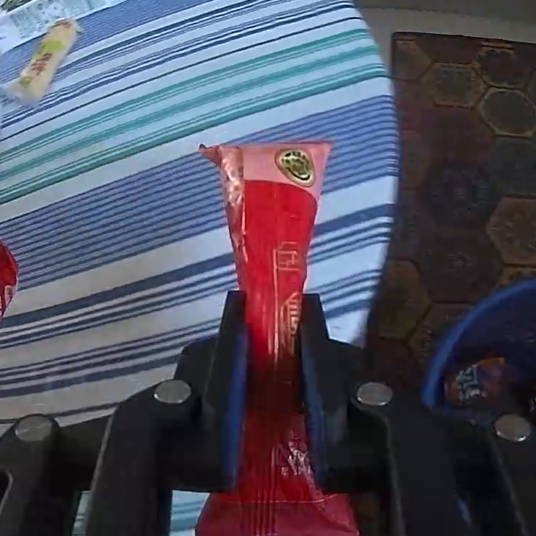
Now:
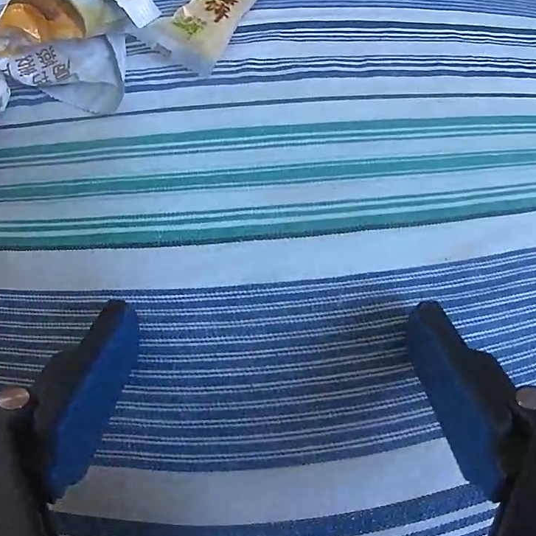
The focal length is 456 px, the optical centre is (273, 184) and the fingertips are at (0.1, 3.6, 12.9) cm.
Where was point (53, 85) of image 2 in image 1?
out of view
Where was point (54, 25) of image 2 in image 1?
out of view
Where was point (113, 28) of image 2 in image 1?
out of view
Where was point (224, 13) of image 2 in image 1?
[42, 68]
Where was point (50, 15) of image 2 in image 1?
out of view
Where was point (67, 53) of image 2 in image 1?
out of view
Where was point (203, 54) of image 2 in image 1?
[33, 96]
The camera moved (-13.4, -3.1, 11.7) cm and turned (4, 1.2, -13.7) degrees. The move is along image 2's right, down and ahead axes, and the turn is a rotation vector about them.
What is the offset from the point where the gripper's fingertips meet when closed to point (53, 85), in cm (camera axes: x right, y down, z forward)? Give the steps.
In image 1: out of view, so can't triangulate
Depth by eye ≈ 17.4 cm
Right of the camera ≈ -9.4 cm
Down from the camera ≈ -4.2 cm
Offset = (right, down, depth) - fingertips = (-9.4, -4.2, 17.4) - (0.1, 3.6, 12.9) = (-9.5, -7.8, 4.5) cm
Between the fingers? no
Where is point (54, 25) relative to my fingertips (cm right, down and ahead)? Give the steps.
In image 1: out of view, so can't triangulate
Depth by eye ≈ 15.0 cm
Right of the camera ≈ -8.3 cm
Down from the camera ≈ -6.0 cm
Offset = (right, down, depth) - fingertips = (-8.3, -6.0, 15.0) - (0.1, 3.6, 12.9) = (-8.4, -9.6, 2.1) cm
Between the fingers? no
